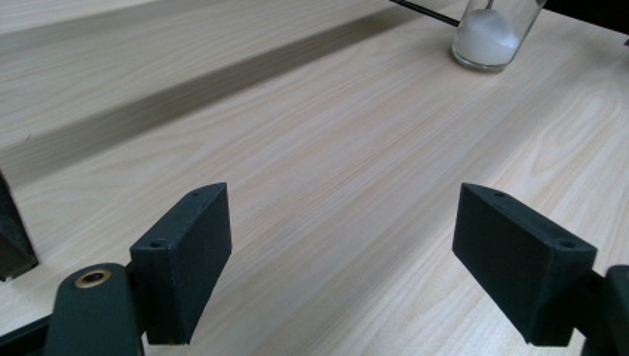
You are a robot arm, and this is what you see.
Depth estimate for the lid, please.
No lid in view, so I can't say.
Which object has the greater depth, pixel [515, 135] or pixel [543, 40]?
Pixel [543, 40].
